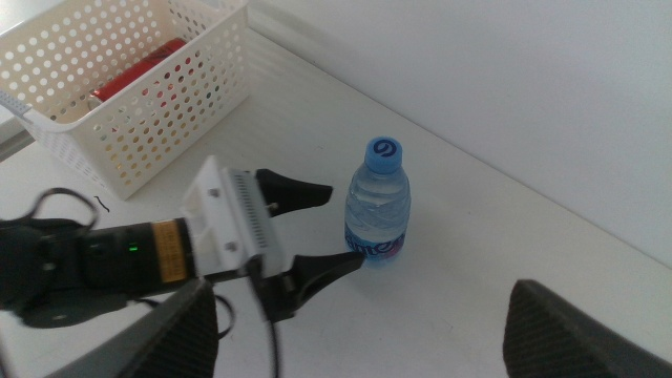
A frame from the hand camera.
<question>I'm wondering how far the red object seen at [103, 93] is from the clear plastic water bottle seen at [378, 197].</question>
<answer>15.7 in</answer>
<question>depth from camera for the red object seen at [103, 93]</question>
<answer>23.7 in</answer>
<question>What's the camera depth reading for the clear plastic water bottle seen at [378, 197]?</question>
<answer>16.5 in</answer>
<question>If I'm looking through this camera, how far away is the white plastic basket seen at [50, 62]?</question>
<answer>22.6 in</answer>
